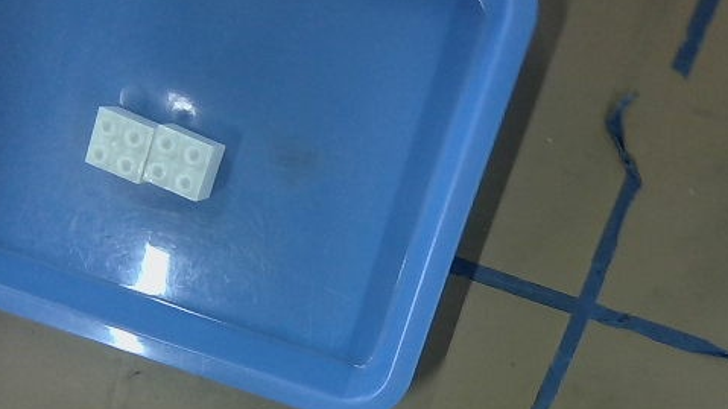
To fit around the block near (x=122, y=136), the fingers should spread 3.3 centimetres.
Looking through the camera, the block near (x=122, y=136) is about 37.8 centimetres away.
